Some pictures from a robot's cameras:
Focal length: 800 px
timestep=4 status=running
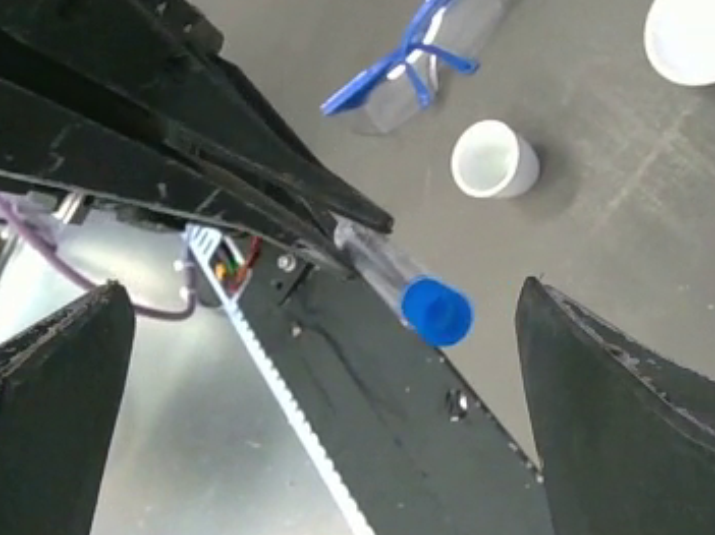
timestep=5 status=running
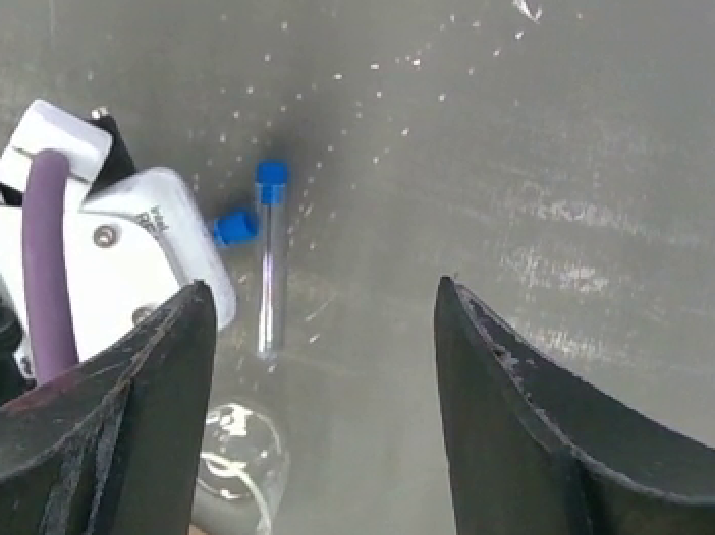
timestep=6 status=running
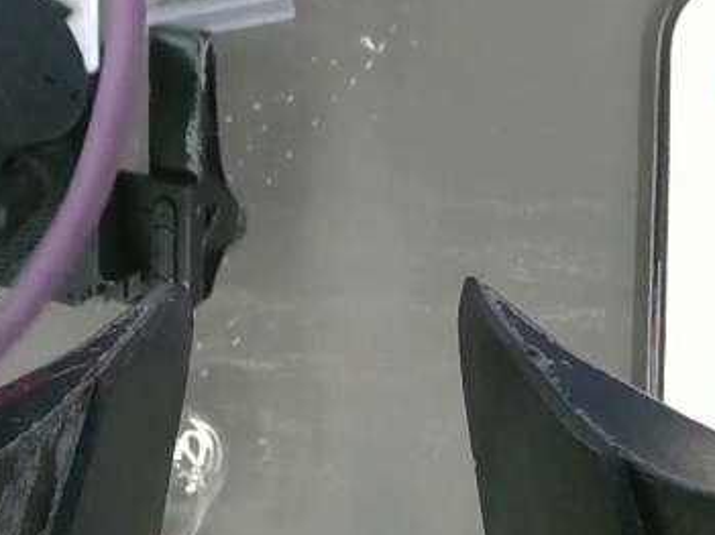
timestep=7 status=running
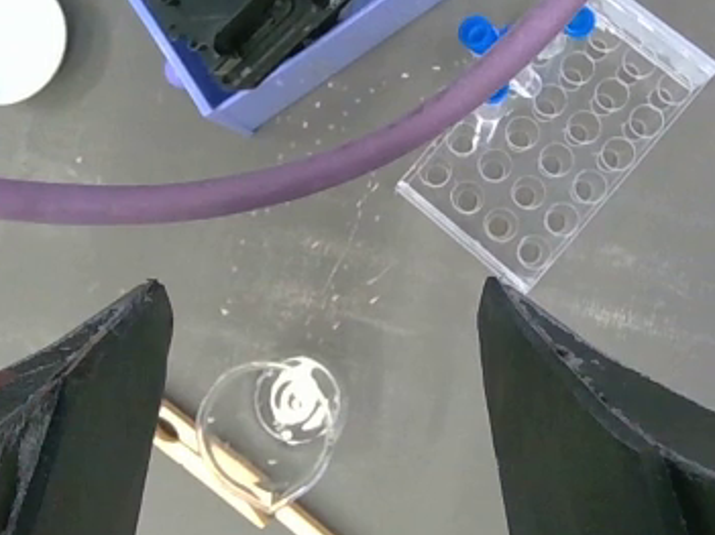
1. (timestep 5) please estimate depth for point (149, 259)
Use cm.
19.0
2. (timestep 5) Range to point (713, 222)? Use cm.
33.1
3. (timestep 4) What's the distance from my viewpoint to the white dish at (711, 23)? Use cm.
39.5
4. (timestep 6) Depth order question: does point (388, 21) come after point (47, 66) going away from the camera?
yes
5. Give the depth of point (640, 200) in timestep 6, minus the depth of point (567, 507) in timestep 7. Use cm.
29.8
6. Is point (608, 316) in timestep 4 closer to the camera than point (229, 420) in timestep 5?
no
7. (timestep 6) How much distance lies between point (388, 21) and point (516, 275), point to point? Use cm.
14.4
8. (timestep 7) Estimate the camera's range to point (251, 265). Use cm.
40.3
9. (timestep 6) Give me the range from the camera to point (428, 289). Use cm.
40.0
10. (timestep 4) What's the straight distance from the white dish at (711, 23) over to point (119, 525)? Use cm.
63.2
